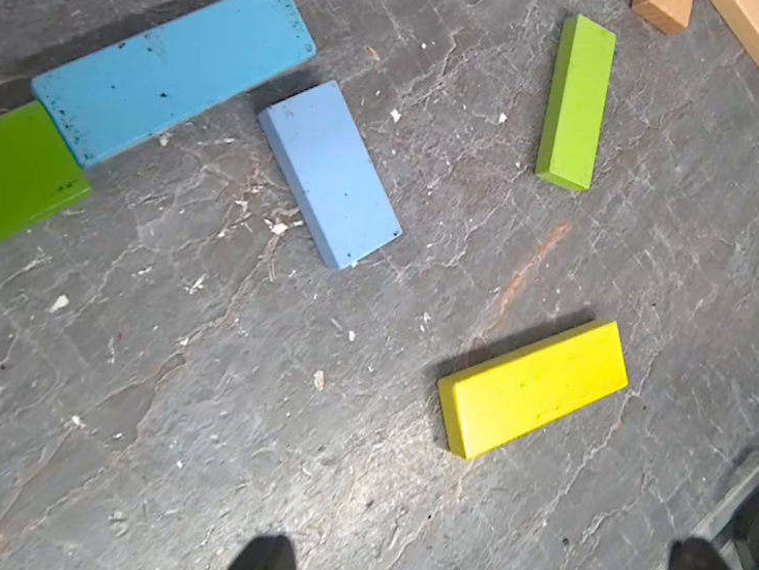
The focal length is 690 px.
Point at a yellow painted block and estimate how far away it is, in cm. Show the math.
Location: (518, 391)
Endpoints: (519, 350), (547, 423)
Span in pixels = √((547 − 519)² + (423 − 350)²) = 78 px
Physical span ≈ 3.1 cm
Distance from the camera = focal length × physical span / span in pixels = 690 × 3.1 / 78 = 27.4 cm
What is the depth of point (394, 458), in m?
0.267
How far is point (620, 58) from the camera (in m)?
0.354
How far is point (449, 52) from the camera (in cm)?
29.9
